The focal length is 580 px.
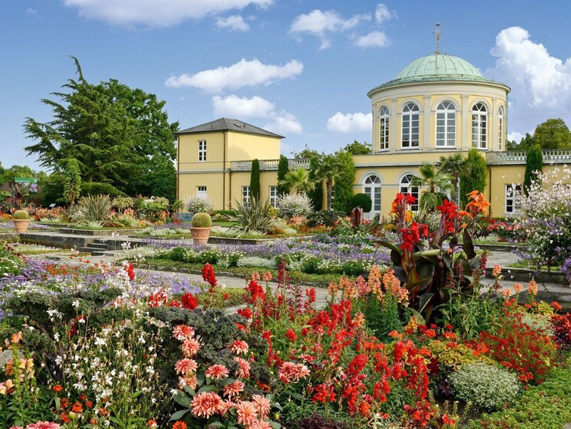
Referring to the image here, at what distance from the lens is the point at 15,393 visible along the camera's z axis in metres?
3.32

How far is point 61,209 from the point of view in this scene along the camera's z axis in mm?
30812

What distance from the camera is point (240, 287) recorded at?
9.95 m

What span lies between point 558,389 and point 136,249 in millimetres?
11539

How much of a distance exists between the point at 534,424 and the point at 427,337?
4.54 feet

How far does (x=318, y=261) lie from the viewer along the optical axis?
1221 cm

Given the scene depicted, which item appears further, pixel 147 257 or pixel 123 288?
pixel 147 257

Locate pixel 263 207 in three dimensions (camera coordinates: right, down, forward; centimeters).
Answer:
(-78, -24, 2055)

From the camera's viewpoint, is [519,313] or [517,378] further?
[519,313]

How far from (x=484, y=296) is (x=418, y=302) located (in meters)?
0.82

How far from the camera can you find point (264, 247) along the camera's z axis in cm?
1454

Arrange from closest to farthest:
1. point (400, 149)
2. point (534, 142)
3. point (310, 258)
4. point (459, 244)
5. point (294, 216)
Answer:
point (310, 258) < point (459, 244) < point (294, 216) < point (400, 149) < point (534, 142)

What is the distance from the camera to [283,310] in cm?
475

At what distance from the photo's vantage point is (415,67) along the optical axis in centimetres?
3506

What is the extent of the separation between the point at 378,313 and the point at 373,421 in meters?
1.94

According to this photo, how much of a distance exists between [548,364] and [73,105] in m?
42.9

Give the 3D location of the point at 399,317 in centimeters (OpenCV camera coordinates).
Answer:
(116, 104, 587)

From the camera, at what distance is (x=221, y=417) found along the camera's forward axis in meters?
3.22

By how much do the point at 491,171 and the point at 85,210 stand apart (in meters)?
20.8

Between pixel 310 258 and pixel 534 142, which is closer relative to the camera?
pixel 310 258

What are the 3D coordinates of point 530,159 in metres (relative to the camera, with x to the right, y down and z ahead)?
(12.38, -2.80, 29.20)

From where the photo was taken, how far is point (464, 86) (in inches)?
1276

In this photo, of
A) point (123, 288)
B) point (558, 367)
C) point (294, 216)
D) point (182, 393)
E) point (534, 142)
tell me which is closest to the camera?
point (182, 393)
